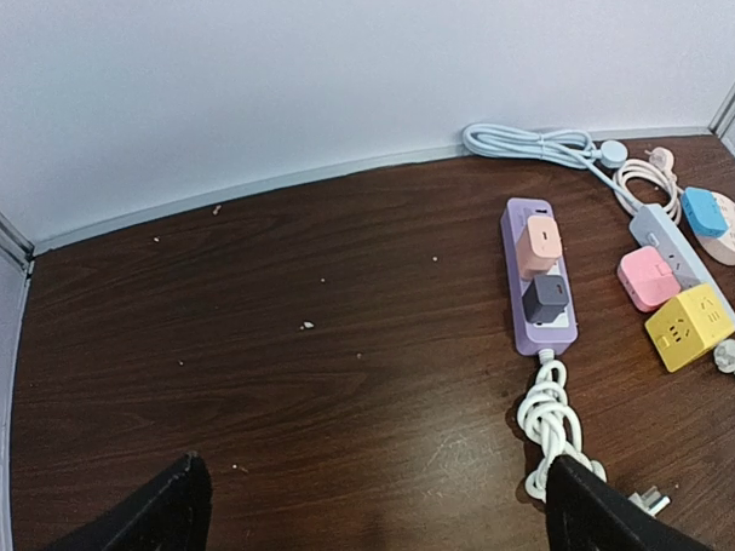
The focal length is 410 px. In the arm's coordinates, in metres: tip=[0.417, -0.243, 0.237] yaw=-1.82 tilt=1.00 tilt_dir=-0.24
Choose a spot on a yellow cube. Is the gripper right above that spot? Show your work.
Yellow cube: pixel (693, 321)
Going straight down, the gripper lands at: (379, 498)
Error right in the picture ≈ 0.286 m
Error up in the picture ≈ 0.118 m
Picture right, in the arm's axes = (cos(yaw), sin(yaw)) = (cos(-1.82), sin(-1.82)) = (-0.247, -0.969)
Picture up, in the arm's axes = (-sin(yaw), cos(yaw)) = (0.969, -0.247)
Move = error right × picture right + error up × picture up = 0.286 × (-0.247, -0.969) + 0.118 × (0.969, -0.247) = (0.044, -0.306) m
New position = tip + move = (0.417, -0.243) + (0.044, -0.306) = (0.461, -0.549) m
Distance to move = √(0.044² + (-0.306)²) = 0.309 m
Lined up (within 0.02 m)? 0.309 ≥ 0.02, so no
